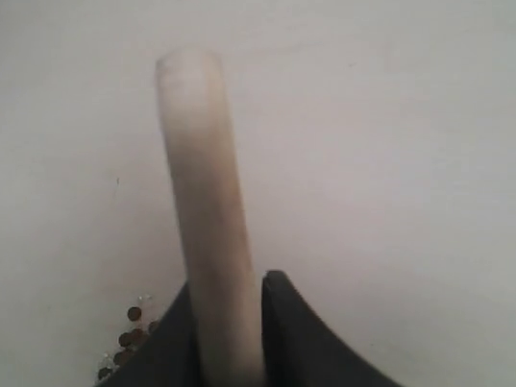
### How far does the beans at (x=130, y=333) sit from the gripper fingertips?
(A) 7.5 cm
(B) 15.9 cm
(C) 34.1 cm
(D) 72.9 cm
(B) 15.9 cm

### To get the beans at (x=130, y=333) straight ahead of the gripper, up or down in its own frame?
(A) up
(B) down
(B) down

